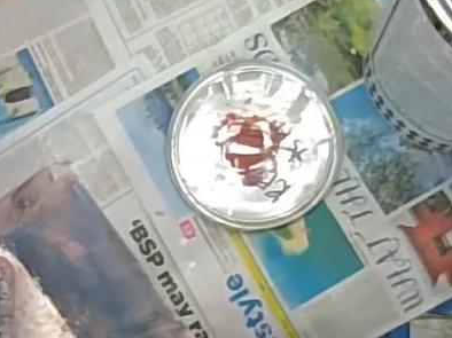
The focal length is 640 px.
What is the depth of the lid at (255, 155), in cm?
58.1
